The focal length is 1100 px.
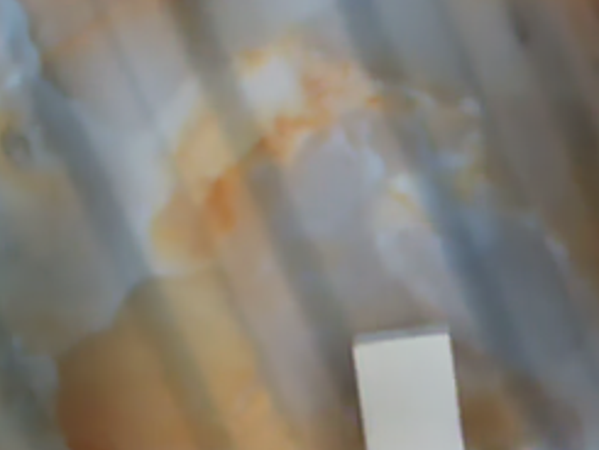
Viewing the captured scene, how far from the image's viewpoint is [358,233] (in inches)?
11.30

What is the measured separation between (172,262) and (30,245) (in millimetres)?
36

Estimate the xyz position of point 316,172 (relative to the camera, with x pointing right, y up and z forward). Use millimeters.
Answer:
(4, 14, 286)

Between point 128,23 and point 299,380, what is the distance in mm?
101

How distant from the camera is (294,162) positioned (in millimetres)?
287

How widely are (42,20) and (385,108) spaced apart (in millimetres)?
88

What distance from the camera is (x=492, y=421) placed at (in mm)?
289

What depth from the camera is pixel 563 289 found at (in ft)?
0.928

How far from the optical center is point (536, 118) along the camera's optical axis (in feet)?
0.913

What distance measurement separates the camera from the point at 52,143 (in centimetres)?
29.3

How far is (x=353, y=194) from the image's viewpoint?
0.286 metres

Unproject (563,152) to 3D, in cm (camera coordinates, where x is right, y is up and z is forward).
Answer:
(6.8, 1.9, 27.9)

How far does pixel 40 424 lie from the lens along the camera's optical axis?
0.302m

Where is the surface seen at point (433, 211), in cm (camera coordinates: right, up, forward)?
(3.5, 0.3, 28.4)

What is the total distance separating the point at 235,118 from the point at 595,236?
0.098 meters

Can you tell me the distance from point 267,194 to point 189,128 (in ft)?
0.085

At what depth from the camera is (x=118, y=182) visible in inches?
11.51

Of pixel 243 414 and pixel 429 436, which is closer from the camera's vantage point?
pixel 429 436

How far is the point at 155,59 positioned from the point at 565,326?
126mm
